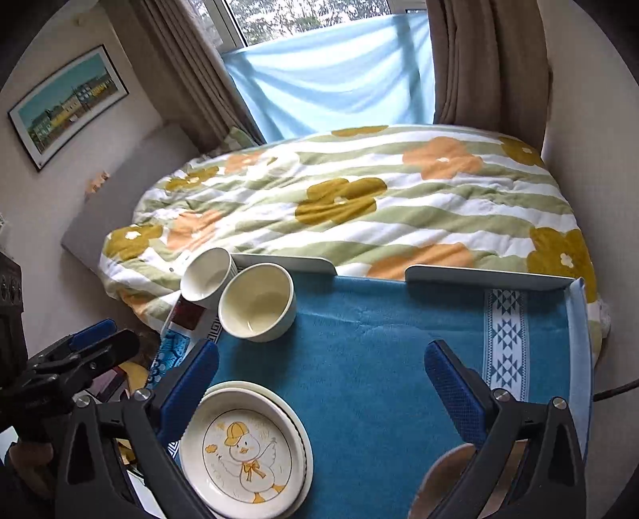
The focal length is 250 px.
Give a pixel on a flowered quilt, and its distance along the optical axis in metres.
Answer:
(359, 207), 0.705 metres

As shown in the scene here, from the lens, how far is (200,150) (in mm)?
1460

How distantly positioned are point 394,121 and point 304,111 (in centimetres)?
53.6

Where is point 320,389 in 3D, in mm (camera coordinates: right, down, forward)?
(1, 145, 280)

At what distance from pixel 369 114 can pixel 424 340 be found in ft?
4.325

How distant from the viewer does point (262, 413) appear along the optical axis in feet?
0.833

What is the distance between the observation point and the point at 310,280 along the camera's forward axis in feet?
1.239

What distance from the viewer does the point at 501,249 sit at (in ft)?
1.617

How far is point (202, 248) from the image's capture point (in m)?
0.838

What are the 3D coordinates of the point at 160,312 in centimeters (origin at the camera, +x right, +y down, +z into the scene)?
(-53.4, 13.6, 68.5)

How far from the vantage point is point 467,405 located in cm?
6.5

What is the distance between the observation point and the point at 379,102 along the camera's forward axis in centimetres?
108.1

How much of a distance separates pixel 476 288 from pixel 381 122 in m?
1.249

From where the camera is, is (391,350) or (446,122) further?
(446,122)

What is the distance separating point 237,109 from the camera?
1.246 meters

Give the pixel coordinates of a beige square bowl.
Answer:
[451,478]

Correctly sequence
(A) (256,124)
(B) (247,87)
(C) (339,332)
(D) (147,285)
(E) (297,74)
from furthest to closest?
(A) (256,124) → (B) (247,87) → (E) (297,74) → (D) (147,285) → (C) (339,332)

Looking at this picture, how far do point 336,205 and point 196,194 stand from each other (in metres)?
0.697

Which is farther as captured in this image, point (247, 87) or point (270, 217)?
point (247, 87)
